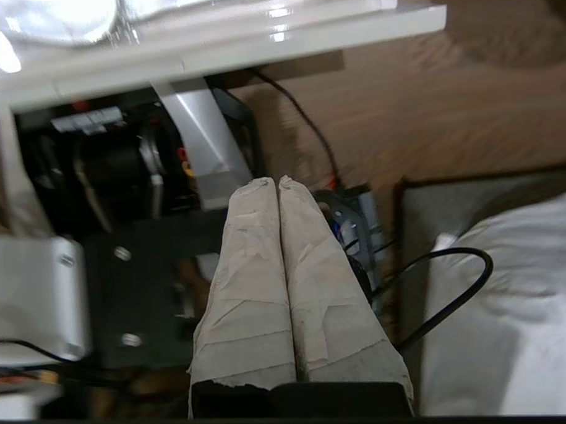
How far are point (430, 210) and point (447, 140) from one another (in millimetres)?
232

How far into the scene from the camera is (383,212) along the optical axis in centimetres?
105.5

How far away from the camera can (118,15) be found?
0.459m

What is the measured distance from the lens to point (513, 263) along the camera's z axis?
0.651 metres

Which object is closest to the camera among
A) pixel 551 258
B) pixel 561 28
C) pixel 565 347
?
pixel 565 347

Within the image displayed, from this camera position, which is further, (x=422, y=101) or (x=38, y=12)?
(x=422, y=101)

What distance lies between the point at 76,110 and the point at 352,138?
0.617m

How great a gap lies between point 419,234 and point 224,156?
440 millimetres

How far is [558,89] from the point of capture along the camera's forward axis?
0.954 metres

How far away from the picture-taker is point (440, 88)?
0.945 meters

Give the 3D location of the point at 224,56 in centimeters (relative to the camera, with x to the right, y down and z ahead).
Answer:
(-7.2, -19.1, 48.7)

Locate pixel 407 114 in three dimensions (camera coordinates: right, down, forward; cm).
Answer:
(29.0, -22.9, 96.9)

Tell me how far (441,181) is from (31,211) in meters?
0.942

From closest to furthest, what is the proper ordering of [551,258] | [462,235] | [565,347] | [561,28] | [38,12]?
1. [38,12]
2. [565,347]
3. [551,258]
4. [462,235]
5. [561,28]

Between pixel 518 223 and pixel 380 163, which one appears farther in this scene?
pixel 380 163

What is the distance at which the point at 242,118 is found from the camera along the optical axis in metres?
0.836

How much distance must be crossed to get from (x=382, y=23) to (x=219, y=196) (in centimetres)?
41.2

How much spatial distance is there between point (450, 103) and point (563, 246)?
0.440m

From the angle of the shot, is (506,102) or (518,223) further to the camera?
(506,102)

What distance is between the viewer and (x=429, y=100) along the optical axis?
956 mm

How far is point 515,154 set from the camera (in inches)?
40.03

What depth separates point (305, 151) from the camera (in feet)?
3.228

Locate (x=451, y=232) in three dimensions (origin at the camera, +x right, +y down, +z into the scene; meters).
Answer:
(0.318, 0.039, 0.791)
